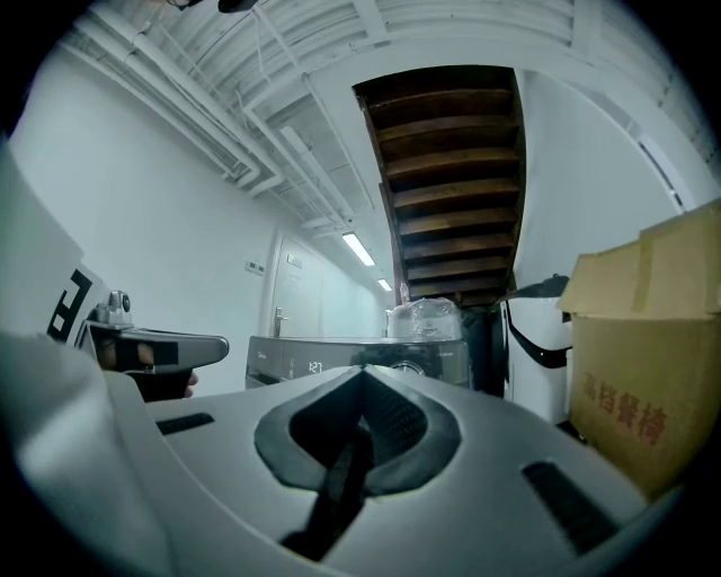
### What's the range from the camera to the spot at pixel (x=366, y=152)? Round it. Answer in a sentence.
I'd estimate 129 centimeters.

### how far away is the machine located at (x=299, y=360) from the camera in this shot
Round it. Tell me briefly.
Estimated at 34 centimeters.

### distance camera the spot at pixel (x=348, y=298)
Round it. Tell me briefly.
Roughly 355 centimeters.

### Depth of the spot at pixel (x=353, y=277) from the viewer? Round it. Tell me briefly.
Depth: 389 centimeters.

### For the spot at pixel (x=344, y=353) and the spot at pixel (x=206, y=241), whose distance to the camera is larger? Answer in a sentence.
The spot at pixel (x=206, y=241) is deeper.

